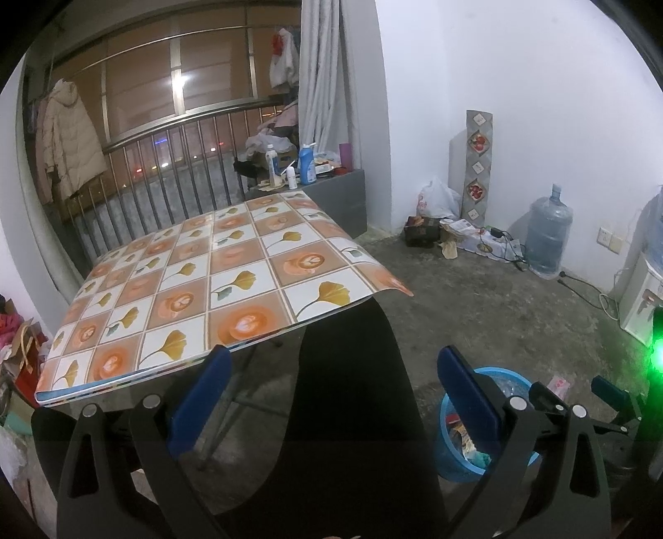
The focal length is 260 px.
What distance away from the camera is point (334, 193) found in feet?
3.950

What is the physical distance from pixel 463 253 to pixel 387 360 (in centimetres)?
113.4

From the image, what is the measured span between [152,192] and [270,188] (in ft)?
5.297

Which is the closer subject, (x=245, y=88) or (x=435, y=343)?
(x=435, y=343)

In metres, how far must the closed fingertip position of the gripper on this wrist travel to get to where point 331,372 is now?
0.122

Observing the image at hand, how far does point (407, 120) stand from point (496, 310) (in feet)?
3.462

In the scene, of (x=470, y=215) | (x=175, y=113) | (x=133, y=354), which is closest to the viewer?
(x=133, y=354)

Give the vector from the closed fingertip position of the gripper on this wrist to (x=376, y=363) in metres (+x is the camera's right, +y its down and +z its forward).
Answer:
(0.046, 0.051, 0.111)

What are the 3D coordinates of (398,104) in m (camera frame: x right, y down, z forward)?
(0.351, -0.907, 1.075)

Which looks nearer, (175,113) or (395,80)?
(395,80)

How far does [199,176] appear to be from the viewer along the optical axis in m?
2.009

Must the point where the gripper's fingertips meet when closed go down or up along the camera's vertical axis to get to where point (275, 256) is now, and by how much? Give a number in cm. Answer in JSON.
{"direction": "up", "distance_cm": 6.7}

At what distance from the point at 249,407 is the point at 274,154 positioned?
1014 millimetres

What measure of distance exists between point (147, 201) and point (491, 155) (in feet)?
9.007

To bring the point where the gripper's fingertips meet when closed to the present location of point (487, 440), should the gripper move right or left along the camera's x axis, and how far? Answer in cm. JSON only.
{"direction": "right", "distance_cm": 5.1}

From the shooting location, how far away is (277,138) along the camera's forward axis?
4.793ft

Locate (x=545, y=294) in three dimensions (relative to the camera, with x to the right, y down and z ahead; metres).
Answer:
(0.943, 0.076, 0.828)

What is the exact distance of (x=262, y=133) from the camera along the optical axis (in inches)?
59.76

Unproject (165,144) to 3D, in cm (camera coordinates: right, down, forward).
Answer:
(-149.3, -120.0, 169.2)

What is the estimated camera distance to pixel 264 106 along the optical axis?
1.959 meters

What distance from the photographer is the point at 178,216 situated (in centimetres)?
208.3

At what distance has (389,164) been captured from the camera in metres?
1.227

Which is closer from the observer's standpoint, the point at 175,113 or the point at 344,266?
the point at 344,266

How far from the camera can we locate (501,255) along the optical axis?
1.070 metres

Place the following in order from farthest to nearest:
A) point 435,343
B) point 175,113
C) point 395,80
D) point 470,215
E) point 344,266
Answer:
1. point 175,113
2. point 470,215
3. point 395,80
4. point 435,343
5. point 344,266

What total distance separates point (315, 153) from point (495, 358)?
4.443 ft

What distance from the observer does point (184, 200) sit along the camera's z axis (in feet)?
6.682
